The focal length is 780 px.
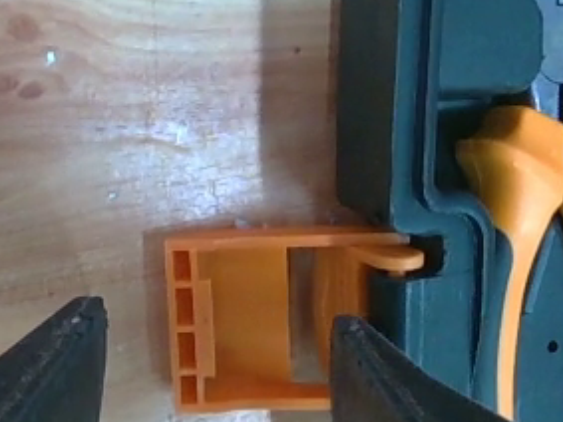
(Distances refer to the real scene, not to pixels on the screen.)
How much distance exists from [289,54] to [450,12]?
34 mm

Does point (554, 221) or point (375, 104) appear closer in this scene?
point (375, 104)

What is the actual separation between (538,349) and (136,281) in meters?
0.09

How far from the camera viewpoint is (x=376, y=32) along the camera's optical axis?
14.6cm

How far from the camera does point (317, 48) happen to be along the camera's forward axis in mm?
163

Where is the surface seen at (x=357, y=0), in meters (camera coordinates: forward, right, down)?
(0.153, 0.014, -0.041)

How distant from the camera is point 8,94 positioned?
0.14m

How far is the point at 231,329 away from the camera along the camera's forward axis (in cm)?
16.1

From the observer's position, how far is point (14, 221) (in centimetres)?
14.3

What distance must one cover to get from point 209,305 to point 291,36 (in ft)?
0.19

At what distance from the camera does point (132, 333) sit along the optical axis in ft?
0.51

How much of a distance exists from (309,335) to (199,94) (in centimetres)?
5.6

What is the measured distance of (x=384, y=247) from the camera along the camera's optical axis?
0.15 metres

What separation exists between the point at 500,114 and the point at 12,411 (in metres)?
0.11

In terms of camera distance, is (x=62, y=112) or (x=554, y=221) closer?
(x=62, y=112)

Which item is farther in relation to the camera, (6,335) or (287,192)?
(287,192)

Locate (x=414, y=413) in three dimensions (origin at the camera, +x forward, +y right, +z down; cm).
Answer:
(9.3, 1.6, 2.4)

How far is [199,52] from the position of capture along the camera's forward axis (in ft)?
0.50

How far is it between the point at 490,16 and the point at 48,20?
0.08 meters

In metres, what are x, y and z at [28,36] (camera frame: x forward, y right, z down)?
(0.139, -0.046, -0.032)

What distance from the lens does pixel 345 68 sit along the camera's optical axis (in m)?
0.16
